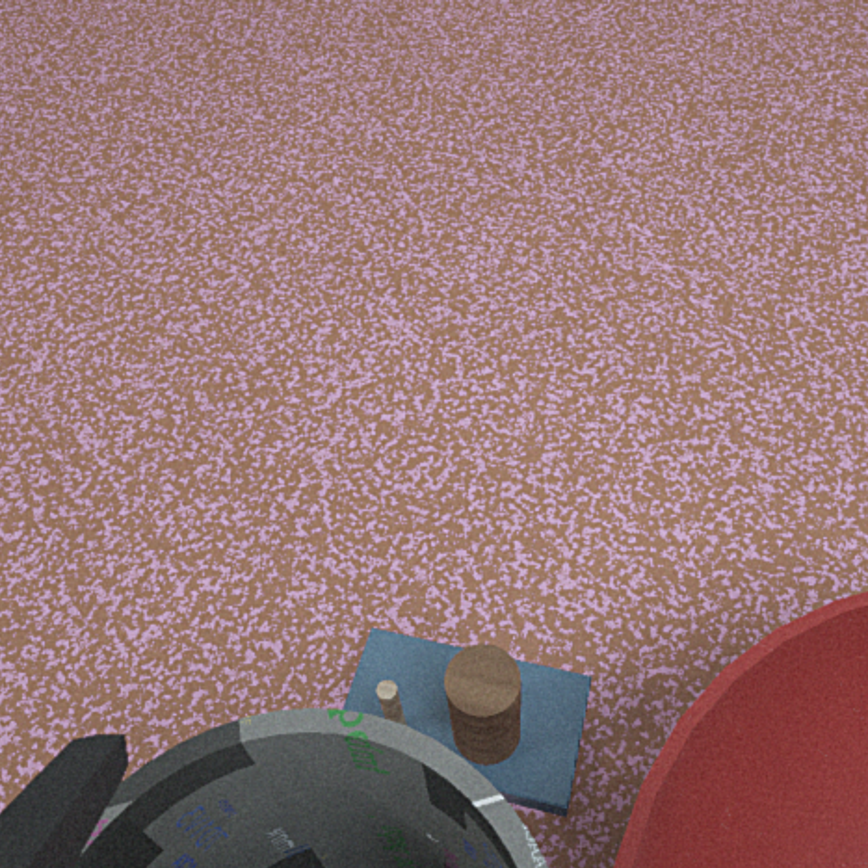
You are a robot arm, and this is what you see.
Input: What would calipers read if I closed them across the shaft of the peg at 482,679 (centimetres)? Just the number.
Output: 1.8
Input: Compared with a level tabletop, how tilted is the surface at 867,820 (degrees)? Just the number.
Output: 38
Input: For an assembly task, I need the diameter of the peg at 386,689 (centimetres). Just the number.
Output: 0.5
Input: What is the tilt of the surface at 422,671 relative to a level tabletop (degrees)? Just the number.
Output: 0
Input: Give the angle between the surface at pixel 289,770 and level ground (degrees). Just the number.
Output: 89
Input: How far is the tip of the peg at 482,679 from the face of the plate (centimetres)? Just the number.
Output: 3.3
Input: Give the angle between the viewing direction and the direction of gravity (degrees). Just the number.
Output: 40
